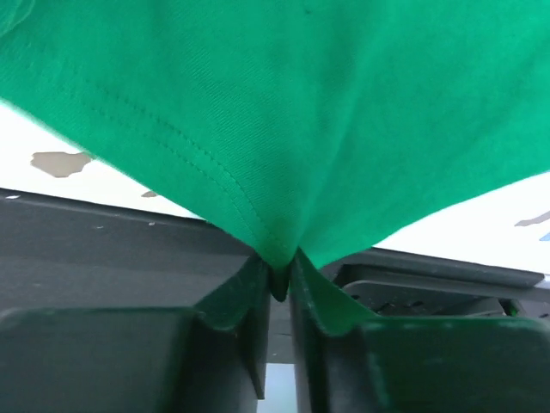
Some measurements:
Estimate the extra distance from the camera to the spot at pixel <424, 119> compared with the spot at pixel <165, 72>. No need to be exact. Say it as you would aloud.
two centimetres
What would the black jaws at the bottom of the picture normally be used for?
Gripping and holding things
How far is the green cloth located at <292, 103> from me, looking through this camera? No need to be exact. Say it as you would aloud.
ten centimetres
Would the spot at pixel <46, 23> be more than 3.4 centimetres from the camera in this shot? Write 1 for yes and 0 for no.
1
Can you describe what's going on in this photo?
A dark gripper is pinching the edge of a piece of green fabric, pulling it to a point. Behind it is a white surface with a few brownish-grey patches, and a dark, flat area runs across the lower part of the view.
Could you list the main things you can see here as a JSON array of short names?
["green fabric", "black gripper jaws", "white surface with brownish-grey patches", "dark flat area"]
